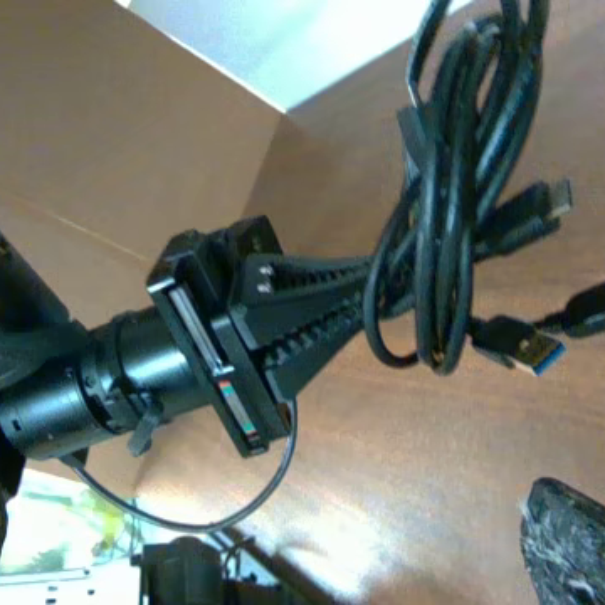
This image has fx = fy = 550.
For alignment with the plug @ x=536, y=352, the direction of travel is right.
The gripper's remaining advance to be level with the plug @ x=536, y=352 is 8 centimeters.
